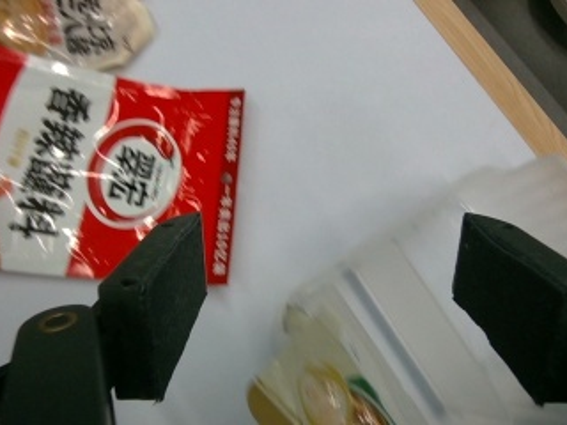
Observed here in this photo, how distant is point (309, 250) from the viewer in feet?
0.950

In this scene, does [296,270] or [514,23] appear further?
[514,23]

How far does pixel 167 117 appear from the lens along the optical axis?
0.298 metres

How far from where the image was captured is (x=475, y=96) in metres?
0.395

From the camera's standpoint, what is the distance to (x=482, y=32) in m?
1.422

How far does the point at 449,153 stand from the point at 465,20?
0.737 ft

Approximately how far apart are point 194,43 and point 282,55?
0.078 m

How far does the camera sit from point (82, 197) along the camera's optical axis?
26.2 cm

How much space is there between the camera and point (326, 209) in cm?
30.6

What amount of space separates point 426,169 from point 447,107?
83 mm

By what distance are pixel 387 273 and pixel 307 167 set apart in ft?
0.348

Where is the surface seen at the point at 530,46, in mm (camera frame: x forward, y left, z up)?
(1457, -965, 647)

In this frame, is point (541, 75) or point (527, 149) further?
point (541, 75)

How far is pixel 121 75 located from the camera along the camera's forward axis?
304 millimetres

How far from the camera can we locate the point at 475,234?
0.088m

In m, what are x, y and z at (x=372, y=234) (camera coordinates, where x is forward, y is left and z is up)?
(0.308, -0.072, -0.018)

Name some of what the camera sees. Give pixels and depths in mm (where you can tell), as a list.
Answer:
- red packet (73, 177): 265 mm
- small blurred clear packet (321, 386)
- container (534, 220): 297 mm

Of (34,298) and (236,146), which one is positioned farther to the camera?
(236,146)
